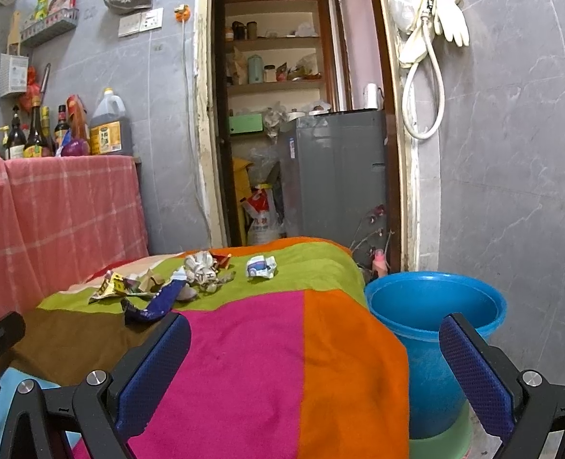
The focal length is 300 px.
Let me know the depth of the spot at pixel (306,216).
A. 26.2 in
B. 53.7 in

B.

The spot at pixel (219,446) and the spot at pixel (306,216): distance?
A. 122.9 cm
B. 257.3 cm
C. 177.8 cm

A.

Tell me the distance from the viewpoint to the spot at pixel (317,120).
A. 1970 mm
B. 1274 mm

B.

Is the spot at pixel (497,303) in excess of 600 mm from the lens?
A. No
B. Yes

A.

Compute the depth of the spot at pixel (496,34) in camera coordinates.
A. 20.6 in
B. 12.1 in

A.

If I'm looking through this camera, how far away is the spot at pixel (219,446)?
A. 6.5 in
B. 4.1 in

A.

